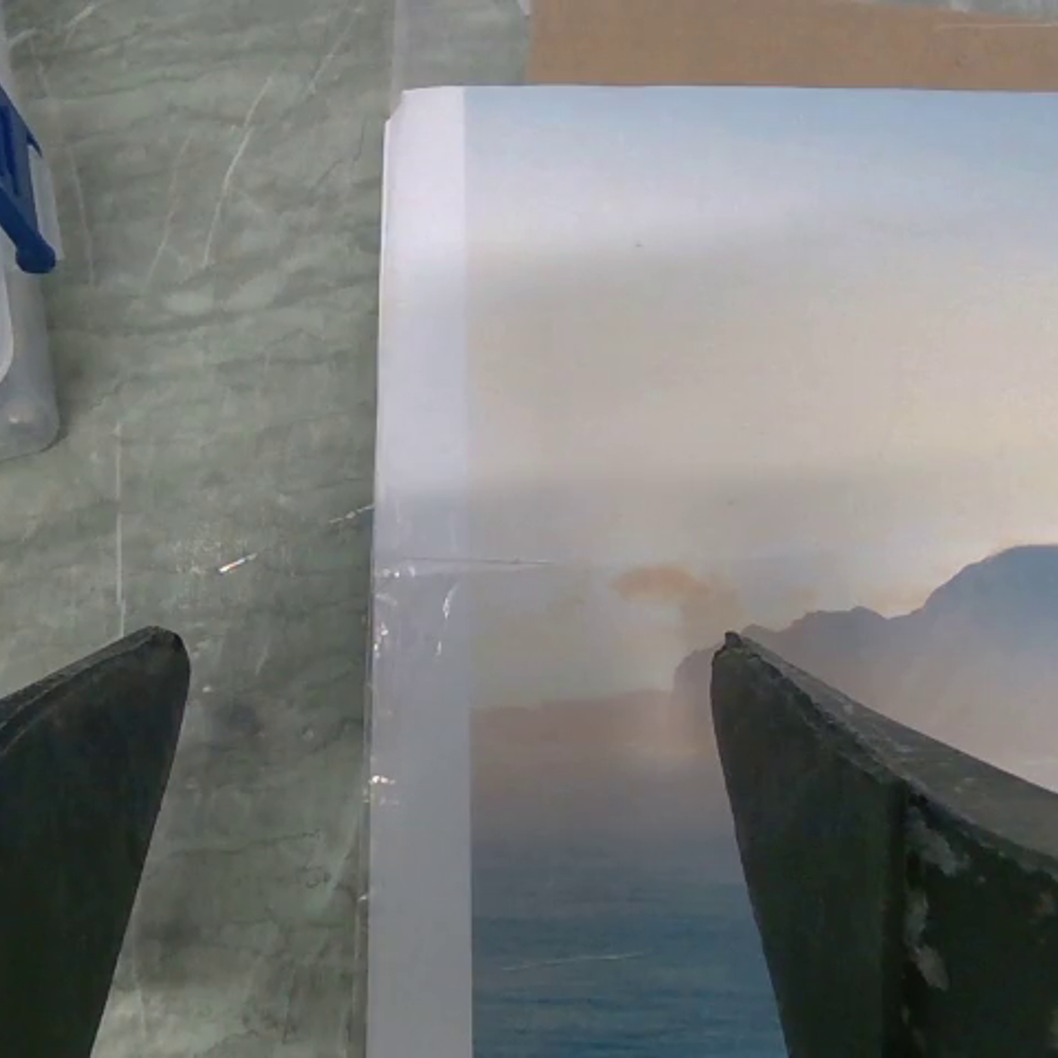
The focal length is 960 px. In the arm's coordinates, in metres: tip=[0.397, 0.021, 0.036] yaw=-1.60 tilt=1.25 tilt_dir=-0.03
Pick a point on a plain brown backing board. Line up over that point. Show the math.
Plain brown backing board: pixel (605, 42)
Going straight down, the gripper lands at: (445, 675)
Offset right in the picture ≈ 0.033 m
Offset up in the picture ≈ 0.145 m
Picture right, in the arm's axes = (cos(yaw), sin(yaw)) = (cos(-1.60), sin(-1.60)) = (-0.029, -1.000)
Picture up, in the arm's axes = (-sin(yaw), cos(yaw)) = (1.000, -0.029)
Move = offset right × picture right + offset up × picture up = 0.033 × (-0.029, -1.000) + 0.145 × (1.000, -0.029) = (0.144, -0.037) m
New position = tip + move = (0.397, 0.021) + (0.144, -0.037) = (0.541, -0.016) m
Length of the move = √(0.144² + (-0.037)²) = 0.149 m
Lined up before moving (within 0.02 m)? 0.149 ≥ 0.02, so no
